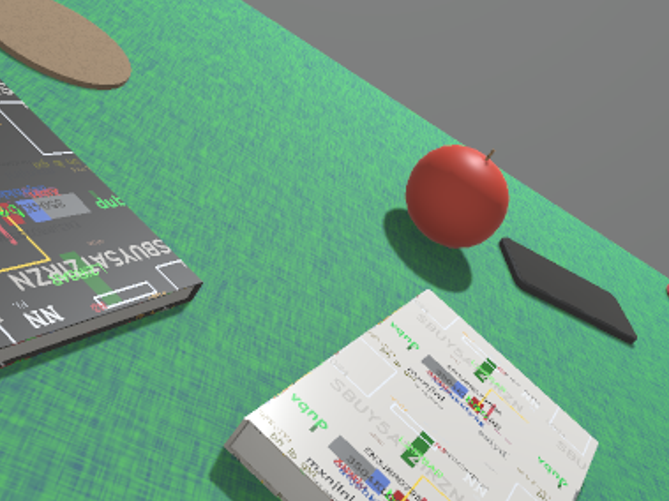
| camera range to the phone located at (x=565, y=290) | 715mm |
| farther from camera (the spot at pixel (x=115, y=159) vs the spot at pixel (x=48, y=7)) | The spot at pixel (x=48, y=7) |
| the spot at pixel (x=502, y=214) camera depth | 624mm |
| the spot at pixel (x=315, y=149) depth value | 659mm |
| depth diff the spot at pixel (x=129, y=69) - the spot at pixel (x=23, y=350) | 241mm |
| the phone located at (x=565, y=290) / the spot at pixel (x=436, y=441) distance | 352mm |
| estimated depth of the spot at pixel (x=436, y=441) | 406mm |
| estimated 3D distance, the spot at pixel (x=115, y=159) to the spot at pixel (x=502, y=214) | 290mm |
